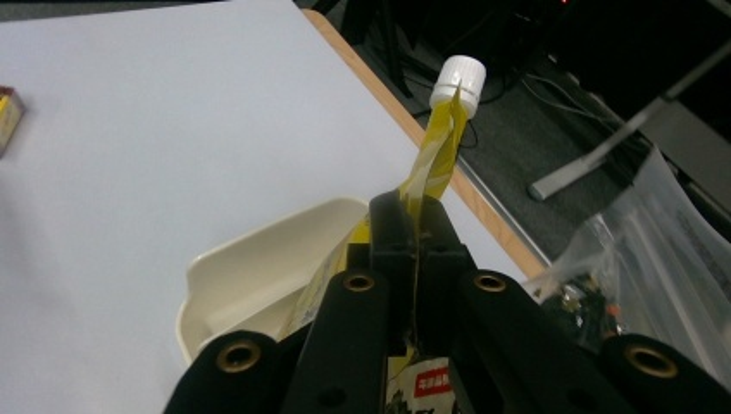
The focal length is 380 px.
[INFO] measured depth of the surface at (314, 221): 258 mm
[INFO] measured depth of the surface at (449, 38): 1455 mm
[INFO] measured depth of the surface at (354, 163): 399 mm
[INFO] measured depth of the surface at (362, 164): 401 mm
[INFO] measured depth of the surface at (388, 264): 81 mm
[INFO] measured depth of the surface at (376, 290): 70 mm
